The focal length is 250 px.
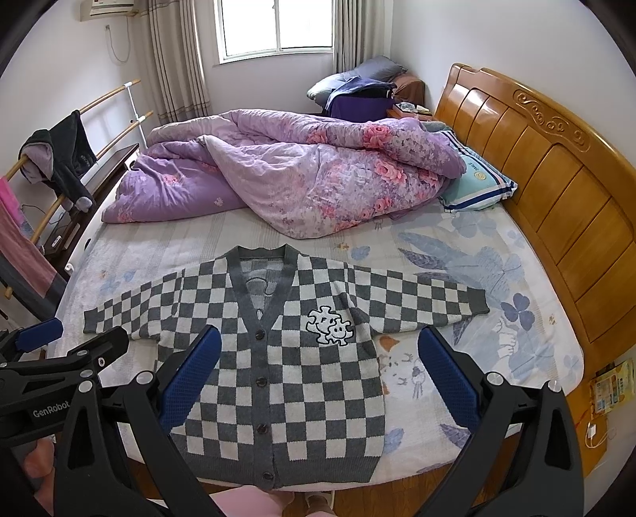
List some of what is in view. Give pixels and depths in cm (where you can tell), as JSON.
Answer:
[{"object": "wooden headboard", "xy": [557, 159]}, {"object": "crumpled purple floral quilt", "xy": [298, 179], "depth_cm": 85.9}, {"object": "teal pillow", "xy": [477, 187], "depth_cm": 88.8}]

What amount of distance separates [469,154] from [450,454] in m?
1.30

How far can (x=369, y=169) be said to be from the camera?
82.6 centimetres

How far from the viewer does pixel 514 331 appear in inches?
22.84

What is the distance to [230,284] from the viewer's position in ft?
2.33

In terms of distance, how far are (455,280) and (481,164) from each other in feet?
2.27

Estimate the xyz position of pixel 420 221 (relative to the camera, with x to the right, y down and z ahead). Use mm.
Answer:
(397, -161, 888)

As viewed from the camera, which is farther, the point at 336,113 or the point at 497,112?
the point at 336,113

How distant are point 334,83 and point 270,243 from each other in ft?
6.50

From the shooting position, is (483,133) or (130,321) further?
(483,133)

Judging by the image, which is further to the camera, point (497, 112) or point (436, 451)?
point (497, 112)

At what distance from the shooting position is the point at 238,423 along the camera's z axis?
46.6cm

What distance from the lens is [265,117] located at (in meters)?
1.14

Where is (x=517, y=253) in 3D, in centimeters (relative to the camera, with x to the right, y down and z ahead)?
(80.0, -3.8, 75.2)

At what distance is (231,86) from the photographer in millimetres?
2290

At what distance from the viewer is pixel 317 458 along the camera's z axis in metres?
0.42

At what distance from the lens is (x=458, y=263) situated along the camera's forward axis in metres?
0.76

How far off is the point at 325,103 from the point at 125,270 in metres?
2.07
